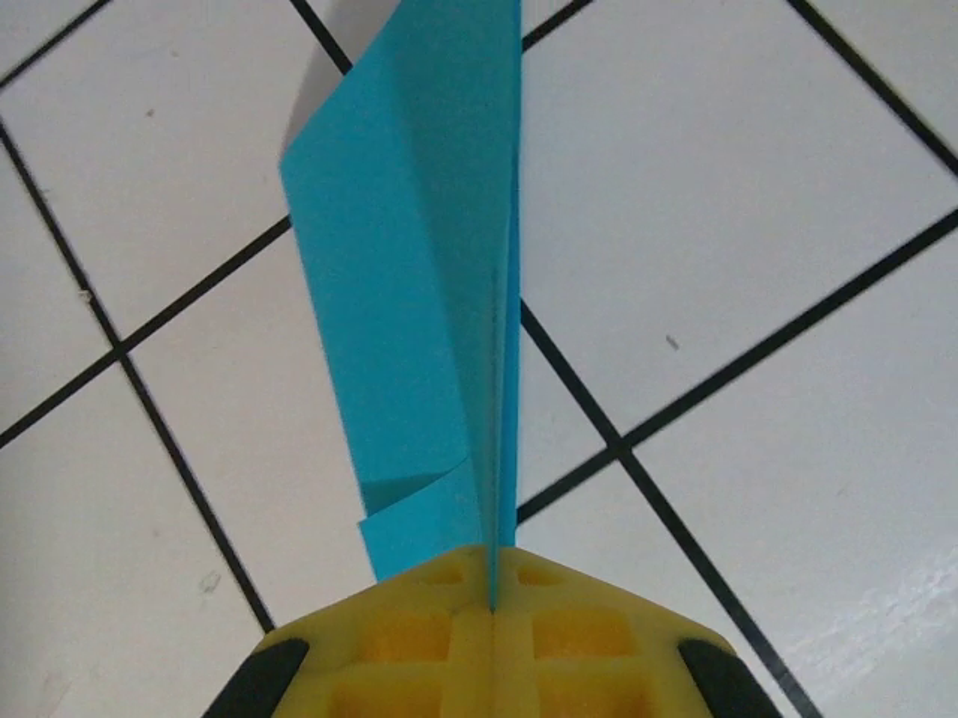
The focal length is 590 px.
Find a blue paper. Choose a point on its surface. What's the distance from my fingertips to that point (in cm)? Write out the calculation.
Where the fingertips would meet: at (485, 577), depth: about 9.4 cm
Blue paper: at (400, 175), depth: about 15.8 cm
Forward = object depth - fingertip depth = 15.8 - 9.4 = 6.4 cm
Right of the fingertips: about -2.2 cm
Down from the fingertips: about -8.4 cm
Distance = sqrt(forward^2 + right^2 + down^2) = sqrt(6.4^2 + (-2.2)^2 + (-8.4)^2) = 10.8 cm
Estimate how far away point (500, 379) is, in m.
0.146
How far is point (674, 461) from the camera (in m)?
0.138
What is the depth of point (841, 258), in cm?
13.6
